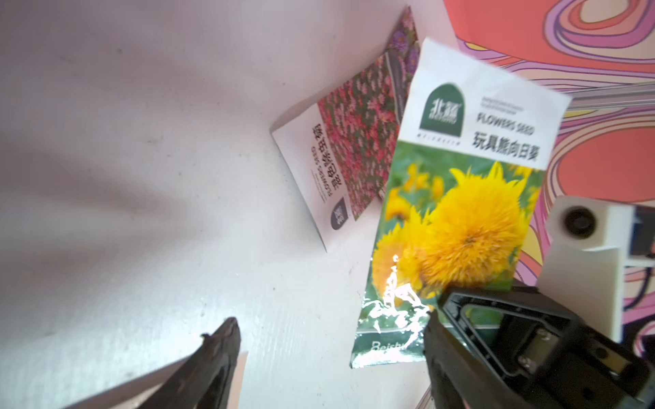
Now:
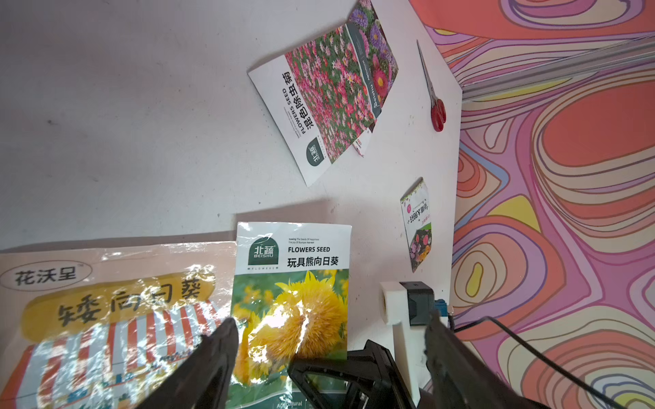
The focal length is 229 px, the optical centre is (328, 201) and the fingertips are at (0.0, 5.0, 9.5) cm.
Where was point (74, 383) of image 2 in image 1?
out of view
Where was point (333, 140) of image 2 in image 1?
[360, 194]
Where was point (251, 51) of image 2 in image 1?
[277, 101]
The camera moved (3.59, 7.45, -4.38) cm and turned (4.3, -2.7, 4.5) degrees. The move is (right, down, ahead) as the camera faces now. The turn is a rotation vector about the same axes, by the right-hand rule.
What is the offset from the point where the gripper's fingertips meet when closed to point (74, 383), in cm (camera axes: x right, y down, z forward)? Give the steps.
Same point in image 1: out of view, so can't triangulate
Depth by eye ≈ 12.6 cm
Right of the camera ≈ -14.0 cm
Down from the camera ≈ 9.4 cm
Offset = (right, down, depth) - fingertips = (-14.0, 9.4, 12.6) - (0.0, 5.0, 9.5) = (-14.0, 4.4, 3.1) cm
Would closing now pinch that exact spot? no
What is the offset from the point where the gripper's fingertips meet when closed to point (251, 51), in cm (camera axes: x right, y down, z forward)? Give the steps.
Same point in image 1: (277, 101)
Lens distortion: small
Without the rotation = (277, 101) rotated by (-4.3, 2.7, -4.5) degrees = (283, 125)
Shift in y = 125 - 51 = 74 px
Pixels from centre = 125 - 201 = -76 px
Depth = (focal length × move down - pixels from centre × move ahead) / shift = (229 × 7.45 - (-76) × (-4.38)) / 74 = (1706.05 - 332.88) / 74 = 1373.17 / 74 = 18.6 cm
Right of the camera ≈ -6.3 cm
Down from the camera ≈ -11.4 cm
Offset = (right, down, depth) - fingertips = (-6.3, -11.4, 18.6) - (0.0, 5.0, 9.5) = (-6.3, -16.4, 9.1) cm
Would closing now pinch that exact spot? no
